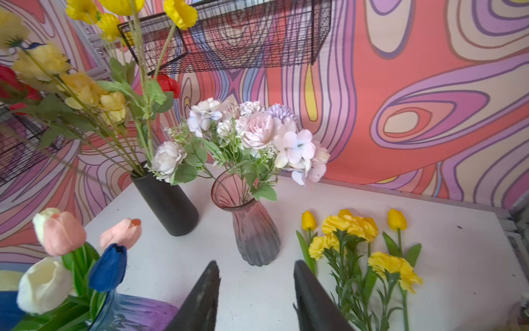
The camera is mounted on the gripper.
If your gaze crosses the photo side to side and lands on the rose near (169, 156) later than the pastel bouquet near (250, 137), which edge is it heading toward, left or right?
left

If I widen the canvas only on the side where the rose near (169, 156) lies relative to the gripper, do I extend the left or right edge?
left

